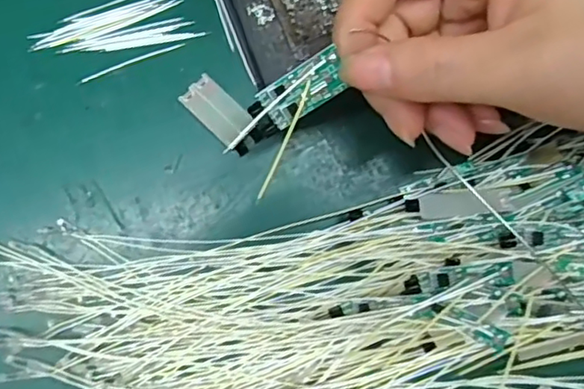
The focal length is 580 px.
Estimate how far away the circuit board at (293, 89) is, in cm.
20.0
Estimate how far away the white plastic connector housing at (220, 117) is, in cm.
24.4
